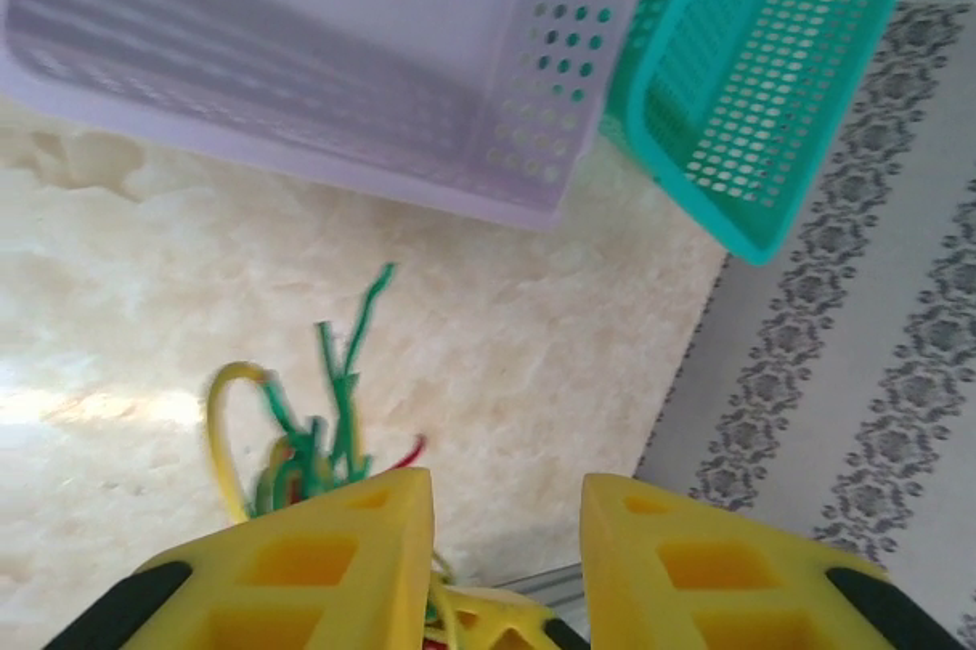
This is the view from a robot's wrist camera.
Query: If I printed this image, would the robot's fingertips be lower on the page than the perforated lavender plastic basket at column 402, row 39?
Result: Yep.
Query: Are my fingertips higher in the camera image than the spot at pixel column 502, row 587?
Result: Yep.
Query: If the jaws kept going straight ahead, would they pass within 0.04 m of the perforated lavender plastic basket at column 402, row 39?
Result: Nope.
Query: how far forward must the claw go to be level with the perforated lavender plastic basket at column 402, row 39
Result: Looking down the gripper's axis, the fingertips are behind the perforated lavender plastic basket at column 402, row 39 by 28.3 cm.
